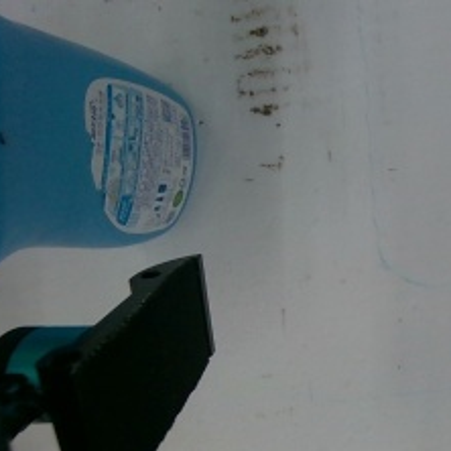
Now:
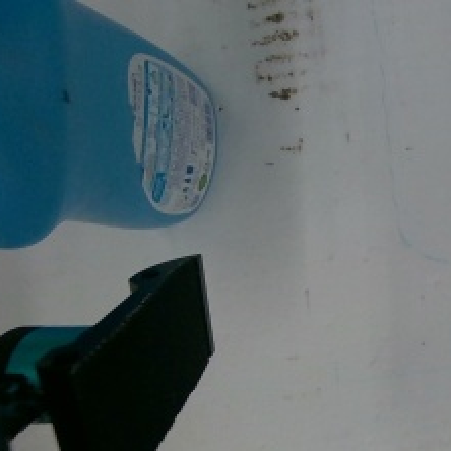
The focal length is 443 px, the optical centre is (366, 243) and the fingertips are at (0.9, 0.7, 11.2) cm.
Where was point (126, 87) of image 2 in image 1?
[83, 115]
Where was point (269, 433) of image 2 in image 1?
[240, 450]
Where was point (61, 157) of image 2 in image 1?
out of view
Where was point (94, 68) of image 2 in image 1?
[40, 102]
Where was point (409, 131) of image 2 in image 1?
[393, 151]
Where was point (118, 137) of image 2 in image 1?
[73, 167]
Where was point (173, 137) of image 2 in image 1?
[142, 158]
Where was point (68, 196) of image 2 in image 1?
[10, 234]
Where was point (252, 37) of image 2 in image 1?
[235, 51]
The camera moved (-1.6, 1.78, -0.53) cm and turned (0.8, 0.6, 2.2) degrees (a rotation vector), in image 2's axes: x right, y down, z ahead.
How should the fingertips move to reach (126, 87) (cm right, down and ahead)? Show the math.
In image 1: (83, 115)
Lens distortion: small
With the camera's turn undone = (83, 115) rotated by (-0.8, -0.6, -2.2) degrees = (73, 132)
Parallax in x = 73 - 126 = -53 px
Pixels from centre = 73 - 366 = -293 px
Depth = (focal length * move right - pixels from centre * move ahead) / parallax = (443 * (-1.6) - (-293) * (-0.53)) / (-53) = (-708.8 - 155.29) / (-53) = -864.09 / (-53) = 16.3 cm
Right of the camera = (x - centre x) * depth / focal length = (126 - 366) * 16.3 / 443 = -8.8 cm
Down from the camera = (y - centre y) * depth / focal length = (87 - 243) * 16.3 / 443 = -5.7 cm
Offset = (right, down, depth) - fingertips = (-8.8, -5.7, 16.3) - (0.9, 0.7, 11.2) = (-9.7, -6.4, 5.1) cm
Between the fingers? no
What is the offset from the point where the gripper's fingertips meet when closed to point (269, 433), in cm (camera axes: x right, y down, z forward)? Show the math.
In image 1: (240, 450)
Lens distortion: small
With the camera's turn undone = (240, 450) rotated by (-0.8, -0.6, -2.2) degrees = (242, 463)
Parallax in y = 463 - 433 = 30 px
Pixels from centre = 463 - 243 = 220 px
Depth = (focal length * move down - pixels from centre * move ahead) / parallax = (443 * 1.78 - 220 * (-0.53)) / 30 = (788.54 - (-116.6)) / 30 = 905.14 / 30 = 30.2 cm
Right of the camera: about -6.7 cm
Down from the camera: about 13.1 cm
Offset = (right, down, depth) - fingertips = (-6.7, 13.1, 30.2) - (0.9, 0.7, 11.2) = (-7.6, 12.4, 19.0) cm
Between the fingers? no
